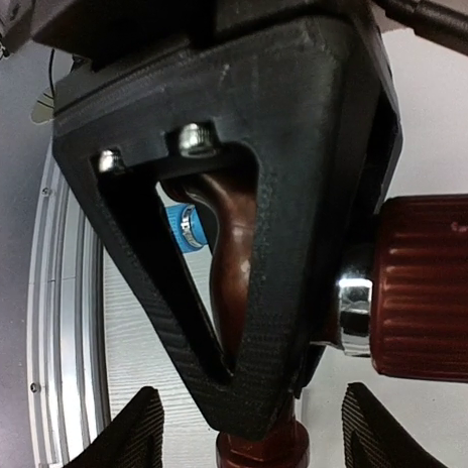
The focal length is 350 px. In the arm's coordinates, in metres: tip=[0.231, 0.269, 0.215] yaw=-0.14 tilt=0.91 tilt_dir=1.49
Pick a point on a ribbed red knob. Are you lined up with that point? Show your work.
Ribbed red knob: at (440, 319)
Where the gripper would land, going straight down: (260, 400)
Error right in the image ≈ 0.035 m
Error up in the image ≈ 0.013 m
Image right, in the arm's axes = (cos(yaw), sin(yaw)) = (cos(-0.14), sin(-0.14)) = (0.990, -0.140)
Image up, in the arm's axes = (-sin(yaw), cos(yaw)) = (0.140, 0.990)
Move = error right × image right + error up × image up = 0.035 × (0.990, -0.140) + 0.013 × (0.140, 0.990) = (0.036, 0.008) m
Target = tip + move = (0.231, 0.269) + (0.036, 0.008) = (0.267, 0.277) m
Length of the move = √(0.036² + 0.008²) = 0.037 m
Lined up (within 0.02 m)? 0.037 ≥ 0.02, so no
